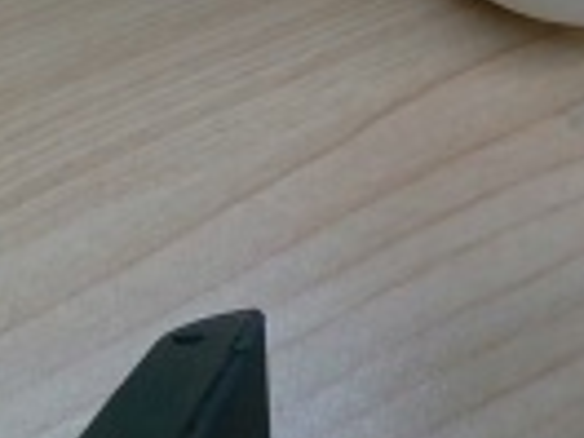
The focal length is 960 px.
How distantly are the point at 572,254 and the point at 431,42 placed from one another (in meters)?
0.047

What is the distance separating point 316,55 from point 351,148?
0.020m

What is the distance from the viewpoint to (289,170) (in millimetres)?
152

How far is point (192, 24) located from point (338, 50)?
0.025 m

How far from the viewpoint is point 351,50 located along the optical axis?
16.5 centimetres

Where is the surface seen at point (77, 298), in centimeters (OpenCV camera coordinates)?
(-3.0, 1.2, 14.1)

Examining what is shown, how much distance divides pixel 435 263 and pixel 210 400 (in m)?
0.064

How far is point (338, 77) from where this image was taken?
16.2 centimetres

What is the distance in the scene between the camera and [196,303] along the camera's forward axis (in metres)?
0.139

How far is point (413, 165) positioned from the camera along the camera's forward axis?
0.151 metres

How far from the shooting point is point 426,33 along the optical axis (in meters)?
0.167

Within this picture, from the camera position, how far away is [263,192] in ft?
0.490

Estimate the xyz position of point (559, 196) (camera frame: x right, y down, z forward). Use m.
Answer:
(0.042, -0.003, 0.146)

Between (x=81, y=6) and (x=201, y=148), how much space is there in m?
0.037

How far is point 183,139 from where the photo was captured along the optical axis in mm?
156

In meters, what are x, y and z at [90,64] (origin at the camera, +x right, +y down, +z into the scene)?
(-0.032, -0.024, 0.166)

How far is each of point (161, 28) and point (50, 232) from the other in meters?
0.042

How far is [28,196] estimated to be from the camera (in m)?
0.151
